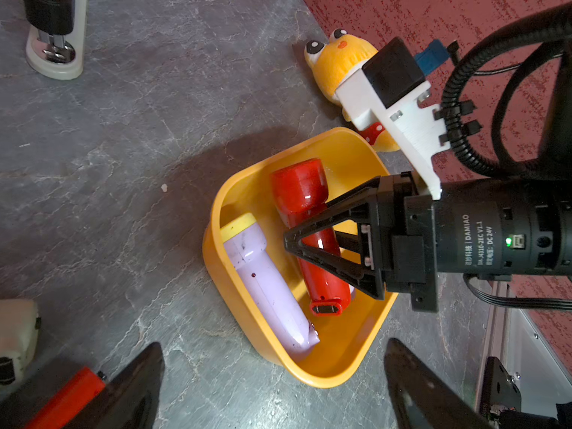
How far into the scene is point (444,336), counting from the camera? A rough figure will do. I'd say 38 centimeters.
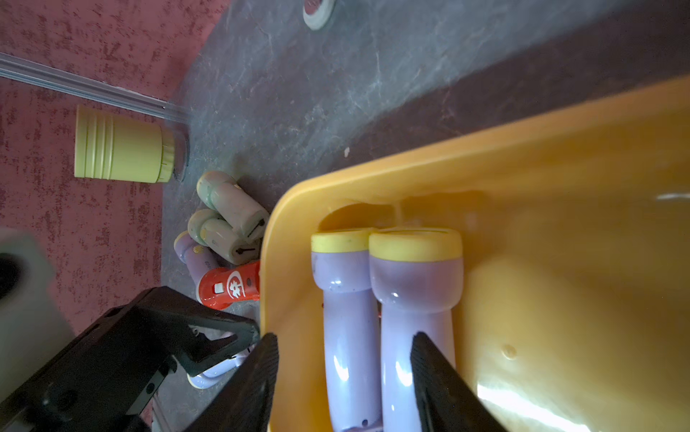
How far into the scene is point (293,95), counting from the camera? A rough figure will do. I'd say 25 centimeters.
